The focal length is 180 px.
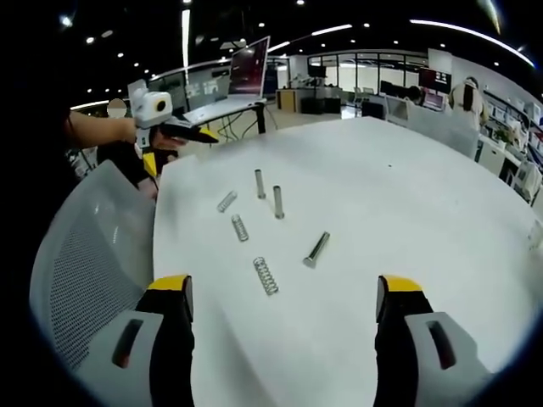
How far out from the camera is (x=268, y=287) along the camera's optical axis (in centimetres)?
20.2

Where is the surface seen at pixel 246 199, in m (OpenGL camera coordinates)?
(-0.064, 0.002, -0.355)

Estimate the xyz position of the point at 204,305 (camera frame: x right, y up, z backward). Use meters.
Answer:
(-0.091, -0.130, -0.182)

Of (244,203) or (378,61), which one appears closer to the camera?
(244,203)

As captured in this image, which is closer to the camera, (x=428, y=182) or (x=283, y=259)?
(x=283, y=259)

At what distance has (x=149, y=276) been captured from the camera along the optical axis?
23.0 cm

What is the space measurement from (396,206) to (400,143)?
0.456 metres

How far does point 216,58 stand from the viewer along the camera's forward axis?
3.992 metres

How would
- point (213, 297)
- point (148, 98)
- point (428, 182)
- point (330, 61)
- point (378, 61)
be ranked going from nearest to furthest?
point (213, 297), point (148, 98), point (428, 182), point (378, 61), point (330, 61)

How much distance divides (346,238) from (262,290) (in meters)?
0.143

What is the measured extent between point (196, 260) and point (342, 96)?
5983 mm

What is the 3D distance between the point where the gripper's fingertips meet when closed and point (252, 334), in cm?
9.3

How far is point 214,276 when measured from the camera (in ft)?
0.714

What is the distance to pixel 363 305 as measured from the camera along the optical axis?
0.545ft

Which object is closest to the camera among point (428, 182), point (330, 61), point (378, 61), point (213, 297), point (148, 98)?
point (213, 297)

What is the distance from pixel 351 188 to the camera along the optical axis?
354 mm

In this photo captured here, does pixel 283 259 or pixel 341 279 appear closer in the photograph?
pixel 341 279

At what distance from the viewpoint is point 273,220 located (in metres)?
0.301

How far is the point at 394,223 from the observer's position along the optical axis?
0.263 metres

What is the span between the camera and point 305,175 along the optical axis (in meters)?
0.409

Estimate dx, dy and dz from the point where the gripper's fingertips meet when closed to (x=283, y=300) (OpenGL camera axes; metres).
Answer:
(0.002, -0.054, -0.061)

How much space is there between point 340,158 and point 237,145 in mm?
374

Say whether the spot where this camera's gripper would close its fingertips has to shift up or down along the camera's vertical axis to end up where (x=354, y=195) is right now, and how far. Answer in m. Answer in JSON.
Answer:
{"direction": "up", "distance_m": 0.072}

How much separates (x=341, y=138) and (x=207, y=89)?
5.501 m

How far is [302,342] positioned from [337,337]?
37mm

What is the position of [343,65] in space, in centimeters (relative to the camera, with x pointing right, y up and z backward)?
(215.2, 449.7, -446.8)

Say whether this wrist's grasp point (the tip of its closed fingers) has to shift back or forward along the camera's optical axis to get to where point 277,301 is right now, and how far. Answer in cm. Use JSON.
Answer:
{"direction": "forward", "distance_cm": 6.1}
